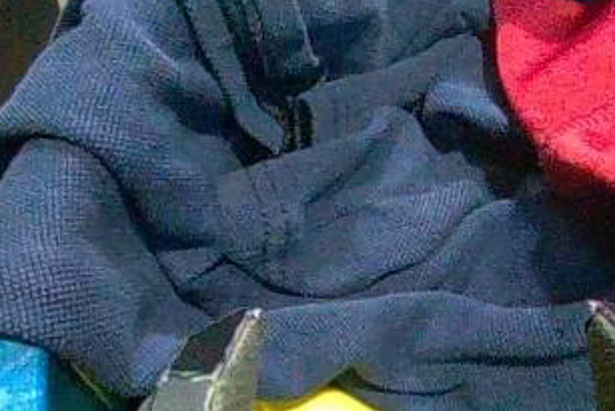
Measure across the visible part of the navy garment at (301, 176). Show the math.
Real span ≈ 15.1 cm
Opposite edges: (9, 101), (605, 254)
Apparent span = √((605 - 9)² + (254 - 101)²) = 615 px
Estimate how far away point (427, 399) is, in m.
0.220
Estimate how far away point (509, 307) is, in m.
0.214
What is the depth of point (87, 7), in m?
0.190
